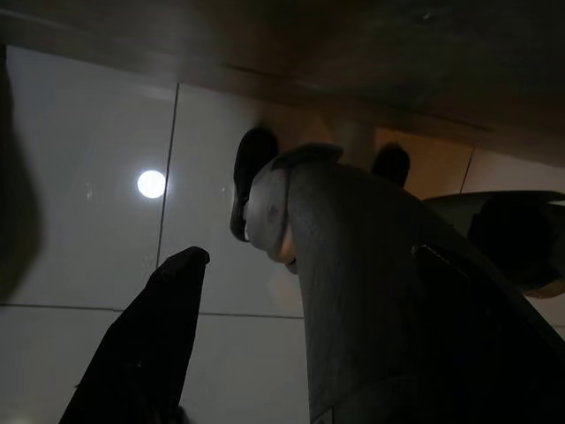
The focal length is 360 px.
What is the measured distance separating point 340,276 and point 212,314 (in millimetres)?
549

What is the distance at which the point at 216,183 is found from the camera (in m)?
0.575

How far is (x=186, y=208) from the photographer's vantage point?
572mm

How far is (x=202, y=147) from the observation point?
0.556m

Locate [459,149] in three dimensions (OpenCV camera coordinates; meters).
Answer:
(0.317, -0.112, 0.655)

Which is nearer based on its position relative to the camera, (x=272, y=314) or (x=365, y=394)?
(x=365, y=394)

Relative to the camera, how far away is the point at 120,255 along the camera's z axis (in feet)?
1.861

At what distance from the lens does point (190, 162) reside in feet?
1.827

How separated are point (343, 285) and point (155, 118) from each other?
477mm

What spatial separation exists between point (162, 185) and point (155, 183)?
1.1cm

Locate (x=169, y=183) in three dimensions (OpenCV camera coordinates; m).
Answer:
(-0.179, -0.043, 0.557)

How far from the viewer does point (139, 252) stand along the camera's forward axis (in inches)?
22.60

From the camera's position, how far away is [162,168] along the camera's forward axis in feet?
1.803

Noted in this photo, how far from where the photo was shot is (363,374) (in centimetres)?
10.7

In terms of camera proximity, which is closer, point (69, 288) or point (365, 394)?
point (365, 394)

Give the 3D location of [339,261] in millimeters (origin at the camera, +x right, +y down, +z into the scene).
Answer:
(22, 20, 145)

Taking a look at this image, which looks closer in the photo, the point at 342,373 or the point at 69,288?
the point at 342,373

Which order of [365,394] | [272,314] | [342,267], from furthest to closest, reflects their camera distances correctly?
[272,314]
[342,267]
[365,394]

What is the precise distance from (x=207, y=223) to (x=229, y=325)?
0.660 feet

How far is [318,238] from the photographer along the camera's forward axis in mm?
166

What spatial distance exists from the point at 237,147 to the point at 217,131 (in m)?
0.039

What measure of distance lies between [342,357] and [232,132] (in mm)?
485

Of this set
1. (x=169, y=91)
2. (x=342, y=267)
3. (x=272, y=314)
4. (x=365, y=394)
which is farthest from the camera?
(x=272, y=314)
